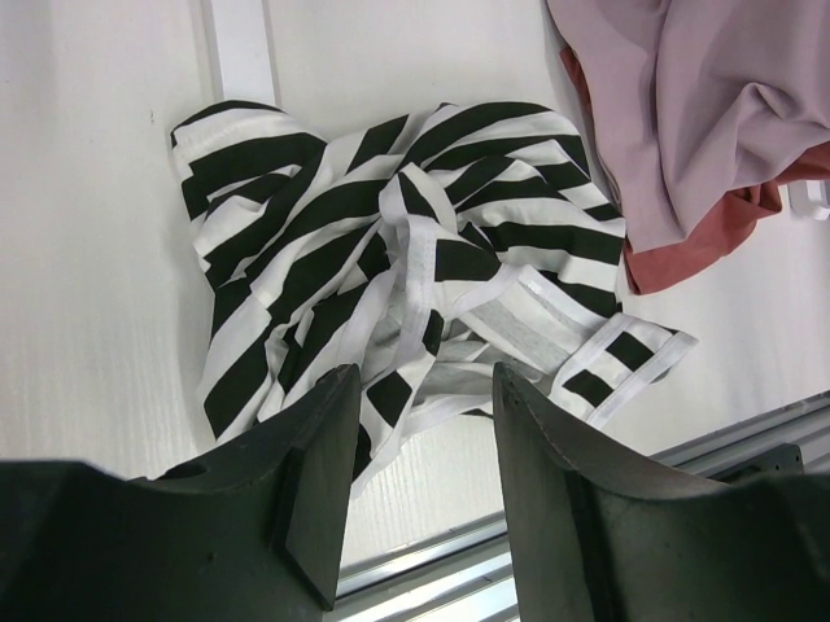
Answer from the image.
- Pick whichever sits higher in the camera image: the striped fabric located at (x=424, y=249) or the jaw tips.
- The striped fabric located at (x=424, y=249)
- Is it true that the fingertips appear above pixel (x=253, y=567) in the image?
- Yes
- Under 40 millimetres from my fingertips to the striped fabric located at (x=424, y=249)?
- No
